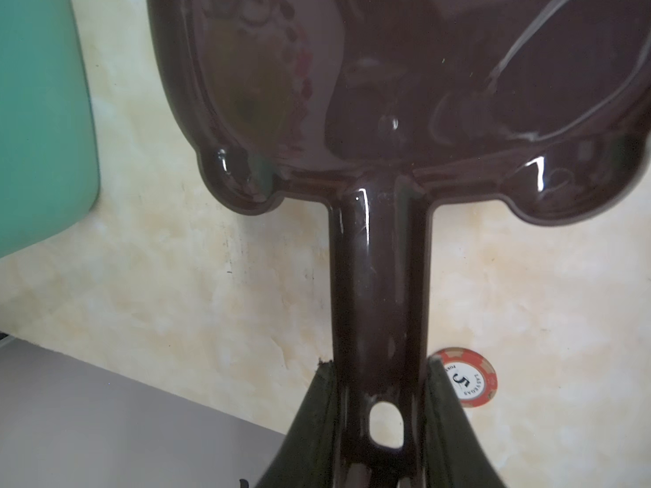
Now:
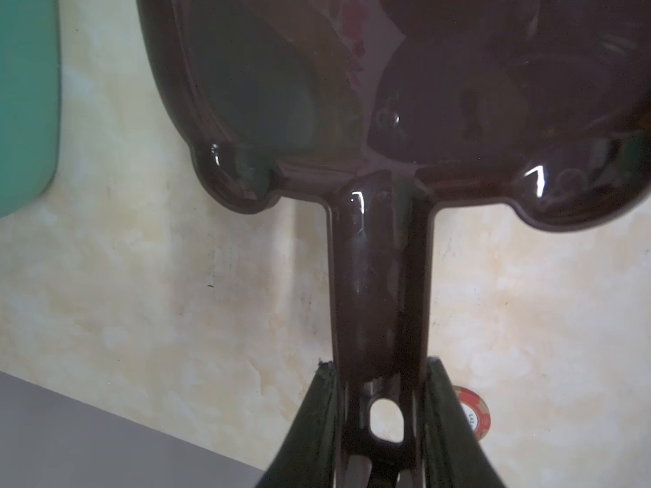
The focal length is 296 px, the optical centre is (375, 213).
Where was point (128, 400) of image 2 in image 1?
[182, 380]
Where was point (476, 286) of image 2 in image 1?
[461, 245]
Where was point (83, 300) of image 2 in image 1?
[136, 295]
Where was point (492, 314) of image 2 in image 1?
[482, 272]
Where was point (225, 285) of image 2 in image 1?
[241, 270]
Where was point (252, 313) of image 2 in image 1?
[267, 293]
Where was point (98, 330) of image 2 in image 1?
[150, 321]
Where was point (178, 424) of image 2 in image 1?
[223, 400]
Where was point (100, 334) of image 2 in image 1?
[152, 324]
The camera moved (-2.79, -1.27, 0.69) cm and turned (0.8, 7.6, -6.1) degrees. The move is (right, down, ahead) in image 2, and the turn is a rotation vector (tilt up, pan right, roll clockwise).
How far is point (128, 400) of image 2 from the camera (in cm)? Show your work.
Match in image 1: (182, 380)
Lens distortion: small, but non-square pixels can throw off triangulation
Depth ≈ 22.2 cm
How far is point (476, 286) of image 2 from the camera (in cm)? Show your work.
Match in image 1: (461, 245)
Lens distortion: small
With the camera's turn undone = (461, 245) rotated by (-0.8, -7.6, 6.1) degrees = (416, 255)
Parallax in x = 416 - 476 = -60 px
Pixels from centre = 416 - 375 = 41 px
Depth = (focal length · move right - pixels from centre · move ahead) / parallax = (296 · (-2.79) - 41 · 0.69) / (-60) = (-825.84 - 28.29) / (-60) = -854.13 / (-60) = 14.2 cm
